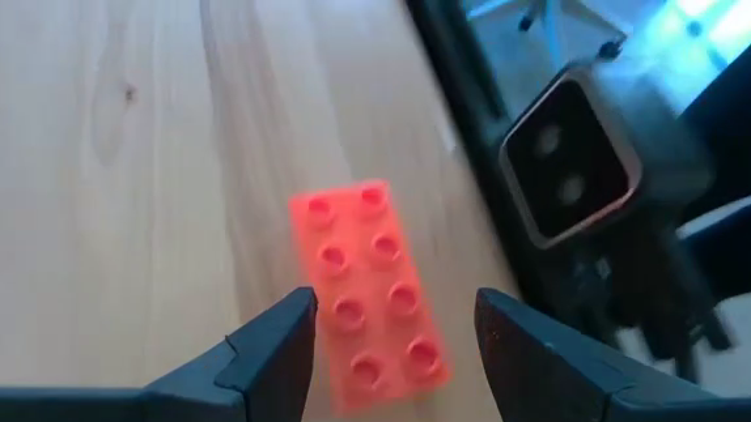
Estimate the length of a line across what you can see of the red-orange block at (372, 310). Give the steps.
Actual size ≈ 6.9 cm
Opposite edges: (343, 186), (393, 400)
Apparent size = √((393 − 343)² + (400 − 186)²) = 220 px
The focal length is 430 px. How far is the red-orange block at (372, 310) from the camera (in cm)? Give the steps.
Distance from the camera = focal length × actual size ÷ apparent size = 430 × 6.9 ÷ 220 = 13.5 cm
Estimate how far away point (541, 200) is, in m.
0.15
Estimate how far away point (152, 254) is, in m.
0.14
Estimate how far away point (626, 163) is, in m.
0.12
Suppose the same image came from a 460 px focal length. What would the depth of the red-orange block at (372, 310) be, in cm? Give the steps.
Distance from the camera = focal length × actual size ÷ apparent size = 460 × 6.9 ÷ 220 = 14.4 cm
